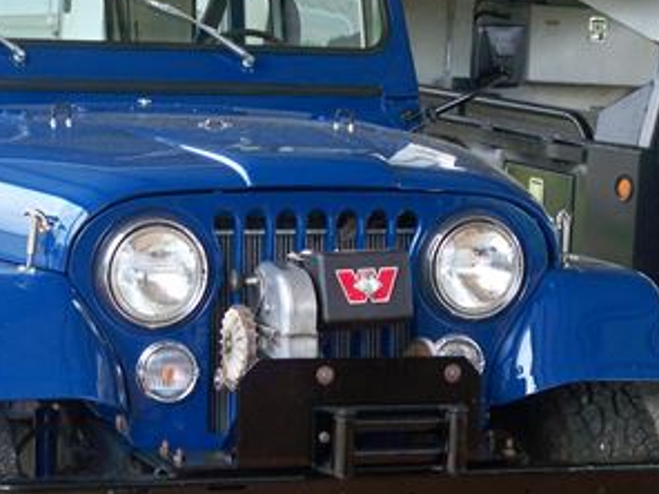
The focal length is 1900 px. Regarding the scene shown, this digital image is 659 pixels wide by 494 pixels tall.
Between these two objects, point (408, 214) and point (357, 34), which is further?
point (357, 34)

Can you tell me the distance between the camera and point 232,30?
5350mm

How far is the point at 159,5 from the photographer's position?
5.23m

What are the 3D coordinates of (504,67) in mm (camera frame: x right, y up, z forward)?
(458, 470, 5048)

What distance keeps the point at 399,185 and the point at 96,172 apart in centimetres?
65

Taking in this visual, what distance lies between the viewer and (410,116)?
5.39m

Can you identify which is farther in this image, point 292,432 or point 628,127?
point 628,127

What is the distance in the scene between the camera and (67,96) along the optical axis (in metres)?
5.02

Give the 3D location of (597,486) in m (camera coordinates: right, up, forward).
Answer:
(0.56, -0.51, 4.02)

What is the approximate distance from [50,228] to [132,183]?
0.19 meters

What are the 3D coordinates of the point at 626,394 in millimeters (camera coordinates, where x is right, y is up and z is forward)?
(678, -339, 4376)

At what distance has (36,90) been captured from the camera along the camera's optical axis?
5.00 meters

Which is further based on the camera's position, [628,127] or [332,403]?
[628,127]

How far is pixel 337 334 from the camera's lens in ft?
13.3

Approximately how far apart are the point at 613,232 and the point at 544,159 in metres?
0.77

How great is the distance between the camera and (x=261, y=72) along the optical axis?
5.24 metres

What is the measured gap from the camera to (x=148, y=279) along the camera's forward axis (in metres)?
3.89

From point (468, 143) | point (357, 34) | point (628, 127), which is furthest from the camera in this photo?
point (468, 143)

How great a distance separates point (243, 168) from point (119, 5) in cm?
137

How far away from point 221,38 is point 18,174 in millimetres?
1243

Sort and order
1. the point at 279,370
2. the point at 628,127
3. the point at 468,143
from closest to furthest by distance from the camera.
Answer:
the point at 279,370
the point at 628,127
the point at 468,143

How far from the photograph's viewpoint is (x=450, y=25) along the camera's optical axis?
9636 mm

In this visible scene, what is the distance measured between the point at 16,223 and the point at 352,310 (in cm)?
74
